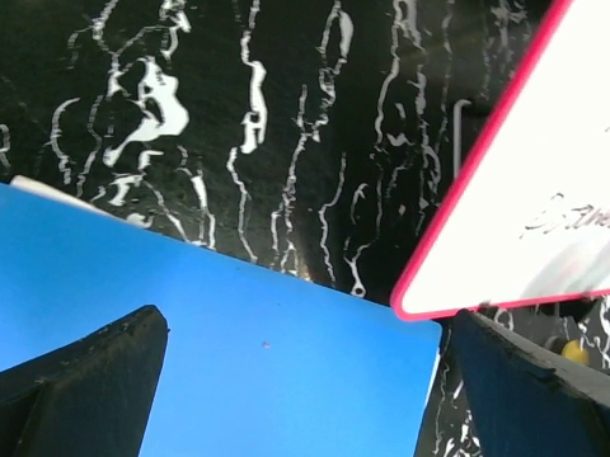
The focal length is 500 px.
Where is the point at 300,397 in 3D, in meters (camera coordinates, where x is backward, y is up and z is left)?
(-0.297, -0.103, 0.003)

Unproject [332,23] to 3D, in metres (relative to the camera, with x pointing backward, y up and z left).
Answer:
(-0.311, 0.127, -0.017)

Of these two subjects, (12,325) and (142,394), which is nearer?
(142,394)

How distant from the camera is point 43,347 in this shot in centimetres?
22.4

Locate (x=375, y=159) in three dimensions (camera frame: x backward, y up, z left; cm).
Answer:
(-33.2, 4.6, -4.7)

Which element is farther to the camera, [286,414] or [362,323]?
[362,323]

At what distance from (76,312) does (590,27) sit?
0.27 m

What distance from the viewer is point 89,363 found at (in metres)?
0.10

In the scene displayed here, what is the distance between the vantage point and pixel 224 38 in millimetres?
274

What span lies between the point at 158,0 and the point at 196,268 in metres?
0.14

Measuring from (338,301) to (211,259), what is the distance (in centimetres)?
8.9

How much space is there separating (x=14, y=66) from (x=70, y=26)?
3.2 cm

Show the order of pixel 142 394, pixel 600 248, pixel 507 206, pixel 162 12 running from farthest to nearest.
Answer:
pixel 600 248, pixel 507 206, pixel 162 12, pixel 142 394

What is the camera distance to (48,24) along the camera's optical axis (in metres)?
0.23

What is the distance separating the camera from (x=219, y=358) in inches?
10.58

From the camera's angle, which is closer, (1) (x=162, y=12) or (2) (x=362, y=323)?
(1) (x=162, y=12)

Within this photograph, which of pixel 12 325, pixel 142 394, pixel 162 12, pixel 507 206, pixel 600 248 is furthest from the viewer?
pixel 600 248

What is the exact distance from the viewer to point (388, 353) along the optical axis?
33.5 cm

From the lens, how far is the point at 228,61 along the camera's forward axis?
0.905 ft

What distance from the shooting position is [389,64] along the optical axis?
1.103ft

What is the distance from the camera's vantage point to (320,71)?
308mm

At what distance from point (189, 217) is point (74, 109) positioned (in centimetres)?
7.5

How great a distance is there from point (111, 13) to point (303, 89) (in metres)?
0.11
